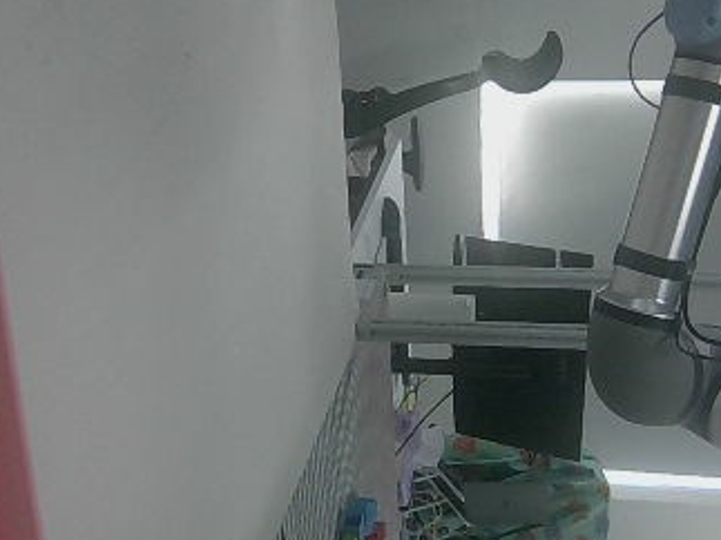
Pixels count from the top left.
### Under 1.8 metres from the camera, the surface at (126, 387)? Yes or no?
yes

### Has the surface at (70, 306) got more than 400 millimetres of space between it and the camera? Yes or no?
yes

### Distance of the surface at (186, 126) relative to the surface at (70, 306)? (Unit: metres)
about 0.260 metres

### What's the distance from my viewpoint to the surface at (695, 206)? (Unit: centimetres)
about 105.7 centimetres

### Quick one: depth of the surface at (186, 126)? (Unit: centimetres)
about 90.0 centimetres

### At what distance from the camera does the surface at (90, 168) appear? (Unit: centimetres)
about 71.9 centimetres

